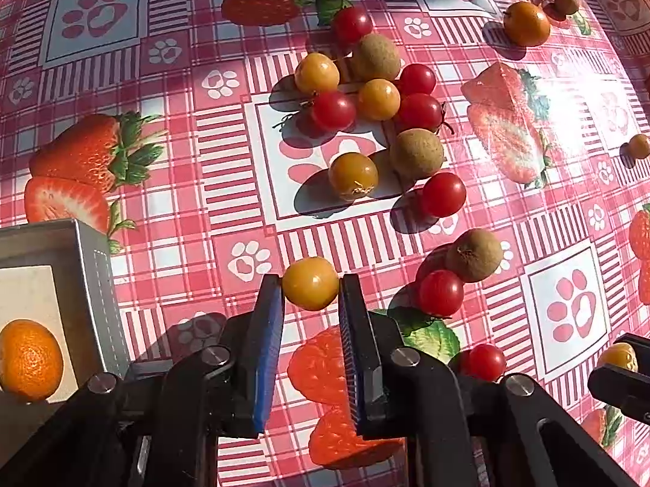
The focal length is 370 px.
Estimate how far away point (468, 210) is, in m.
0.19
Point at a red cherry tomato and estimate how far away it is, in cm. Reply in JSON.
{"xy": [440, 290], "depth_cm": 15.9}
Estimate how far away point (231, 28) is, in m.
0.20
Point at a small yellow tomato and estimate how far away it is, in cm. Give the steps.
Position in the image: (309, 282)
Edges: (281, 283), (338, 283)
Apparent size = 338 − 281 = 57 px
True size ≈ 1.8 cm
Depth = focal length × true size / apparent size = 370 × 1.8 / 57 = 11.7 cm
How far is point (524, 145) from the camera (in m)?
0.21
